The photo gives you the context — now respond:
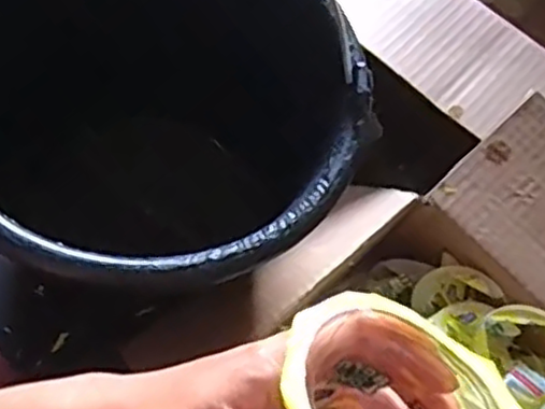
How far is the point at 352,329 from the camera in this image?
0.838 feet

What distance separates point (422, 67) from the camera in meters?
0.56

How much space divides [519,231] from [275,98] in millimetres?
228

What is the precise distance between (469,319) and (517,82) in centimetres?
18.8

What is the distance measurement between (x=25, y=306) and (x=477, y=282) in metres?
0.35

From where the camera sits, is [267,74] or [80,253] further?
[267,74]

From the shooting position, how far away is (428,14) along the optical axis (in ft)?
1.92

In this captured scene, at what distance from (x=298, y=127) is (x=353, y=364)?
0.40 metres

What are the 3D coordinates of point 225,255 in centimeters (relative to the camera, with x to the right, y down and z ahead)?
(-2.6, 2.8, 39.0)

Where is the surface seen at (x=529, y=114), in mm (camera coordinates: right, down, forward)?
(185, -66, 533)

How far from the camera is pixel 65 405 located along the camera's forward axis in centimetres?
27.2

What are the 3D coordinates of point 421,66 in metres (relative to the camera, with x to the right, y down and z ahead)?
(0.115, -0.108, 0.557)

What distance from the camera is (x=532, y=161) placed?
528 mm

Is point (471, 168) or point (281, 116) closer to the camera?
point (471, 168)

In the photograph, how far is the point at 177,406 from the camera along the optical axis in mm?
248

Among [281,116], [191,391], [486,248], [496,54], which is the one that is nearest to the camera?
[191,391]

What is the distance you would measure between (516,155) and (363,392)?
1.015 ft

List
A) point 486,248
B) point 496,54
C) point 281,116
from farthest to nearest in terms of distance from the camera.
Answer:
point 281,116 → point 496,54 → point 486,248

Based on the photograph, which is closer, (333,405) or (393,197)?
(333,405)

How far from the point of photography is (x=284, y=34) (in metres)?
0.59

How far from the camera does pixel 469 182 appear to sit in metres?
0.52

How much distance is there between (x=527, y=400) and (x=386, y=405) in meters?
0.27

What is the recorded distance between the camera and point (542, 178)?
0.53 meters
